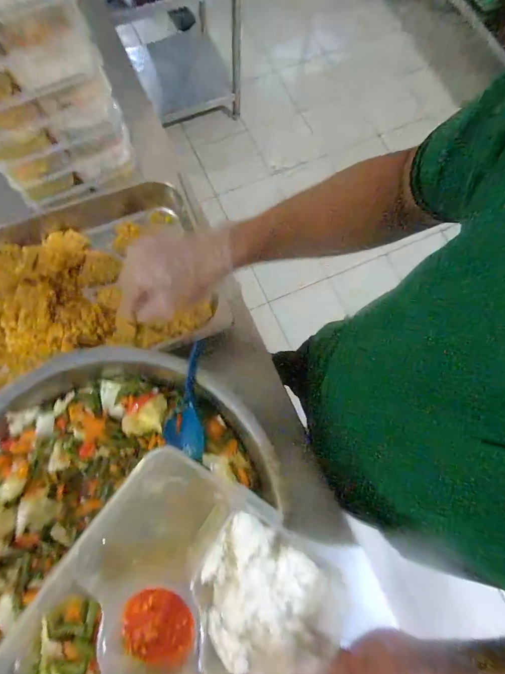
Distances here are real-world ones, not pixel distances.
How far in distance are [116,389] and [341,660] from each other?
38.8cm

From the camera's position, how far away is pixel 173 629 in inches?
10.77

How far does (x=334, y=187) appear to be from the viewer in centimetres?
36.1

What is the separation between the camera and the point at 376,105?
1.754m

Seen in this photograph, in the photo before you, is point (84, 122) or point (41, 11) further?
point (84, 122)

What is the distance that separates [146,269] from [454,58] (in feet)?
6.575

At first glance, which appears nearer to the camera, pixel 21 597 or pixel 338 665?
pixel 338 665

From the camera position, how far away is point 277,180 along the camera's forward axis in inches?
67.58

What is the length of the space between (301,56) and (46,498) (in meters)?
2.155

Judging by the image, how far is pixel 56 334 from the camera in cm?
54.6

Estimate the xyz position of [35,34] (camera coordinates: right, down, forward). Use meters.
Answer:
(-0.269, -0.371, 0.406)

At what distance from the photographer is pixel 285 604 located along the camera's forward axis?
28.6 centimetres

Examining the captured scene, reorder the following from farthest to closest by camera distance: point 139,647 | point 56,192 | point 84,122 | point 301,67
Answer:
1. point 301,67
2. point 56,192
3. point 84,122
4. point 139,647

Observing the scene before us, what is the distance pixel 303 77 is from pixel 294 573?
2.198 metres

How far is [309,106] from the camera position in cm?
186.7

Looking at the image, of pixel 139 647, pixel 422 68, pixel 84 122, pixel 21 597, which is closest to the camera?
pixel 139 647

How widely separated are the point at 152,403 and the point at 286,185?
156.8 cm

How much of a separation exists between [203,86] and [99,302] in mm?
1707

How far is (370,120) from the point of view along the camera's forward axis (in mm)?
1809

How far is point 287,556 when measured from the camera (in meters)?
0.299

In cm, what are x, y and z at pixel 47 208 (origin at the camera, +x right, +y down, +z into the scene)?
(-38.6, -23.7, 61.0)

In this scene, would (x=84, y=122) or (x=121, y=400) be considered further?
(x=84, y=122)

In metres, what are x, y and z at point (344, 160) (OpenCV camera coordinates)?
(0.507, -0.965, 1.886)
